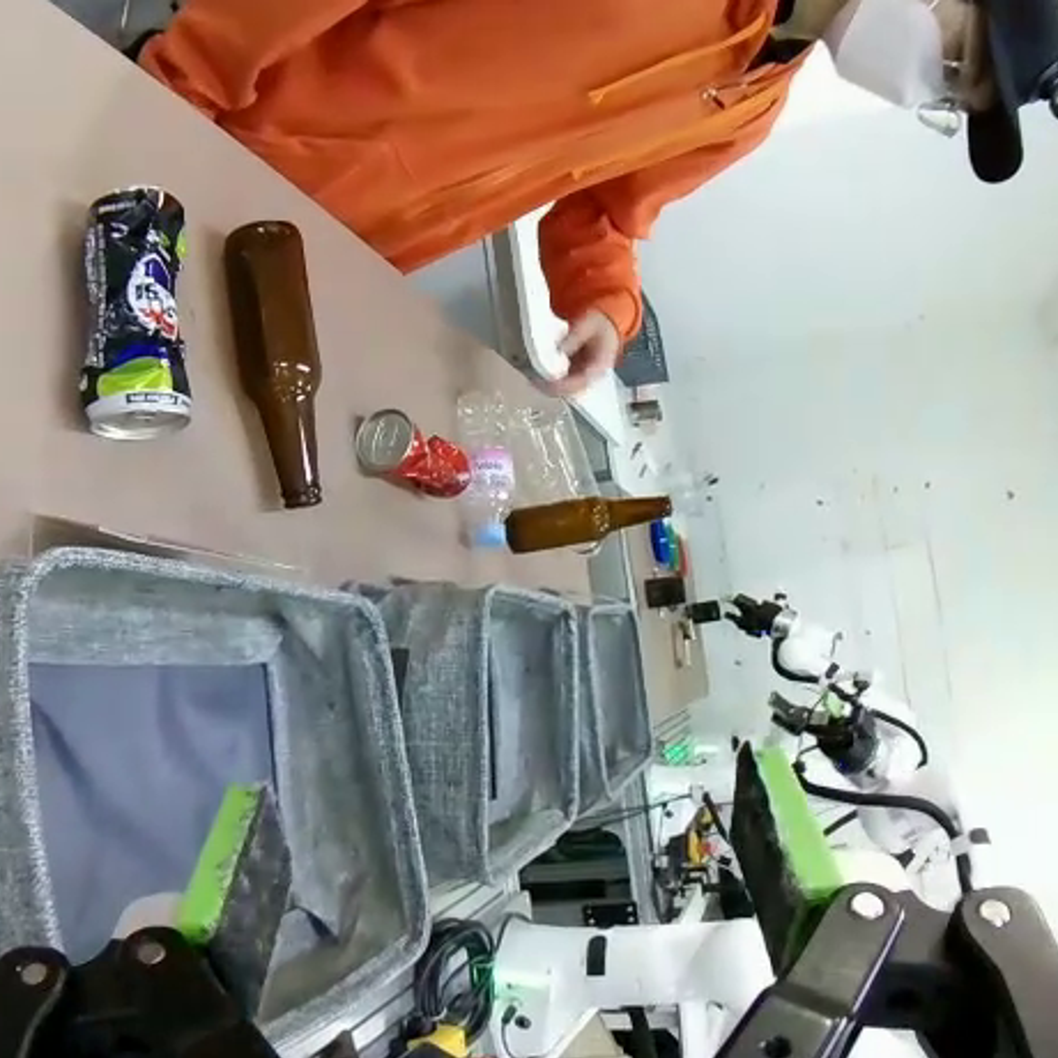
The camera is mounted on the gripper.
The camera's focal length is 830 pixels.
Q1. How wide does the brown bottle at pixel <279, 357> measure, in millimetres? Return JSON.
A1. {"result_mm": 54}

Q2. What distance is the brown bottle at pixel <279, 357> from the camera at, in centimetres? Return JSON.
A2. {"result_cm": 51}

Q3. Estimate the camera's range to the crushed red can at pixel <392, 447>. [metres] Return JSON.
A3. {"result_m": 0.66}

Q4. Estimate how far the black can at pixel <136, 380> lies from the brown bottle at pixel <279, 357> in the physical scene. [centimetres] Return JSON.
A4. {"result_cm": 14}

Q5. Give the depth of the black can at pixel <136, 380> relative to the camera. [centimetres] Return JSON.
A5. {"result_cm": 39}

